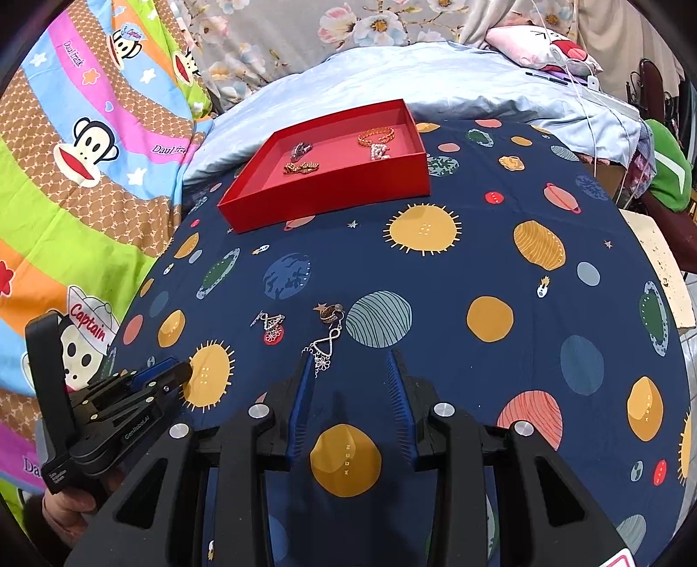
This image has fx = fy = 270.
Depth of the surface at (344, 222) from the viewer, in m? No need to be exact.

0.27

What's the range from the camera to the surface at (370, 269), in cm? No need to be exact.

22

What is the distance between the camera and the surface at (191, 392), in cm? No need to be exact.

20

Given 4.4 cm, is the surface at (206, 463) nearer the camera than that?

no

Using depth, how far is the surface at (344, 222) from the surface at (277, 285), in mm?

92

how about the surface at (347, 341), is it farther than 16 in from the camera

no

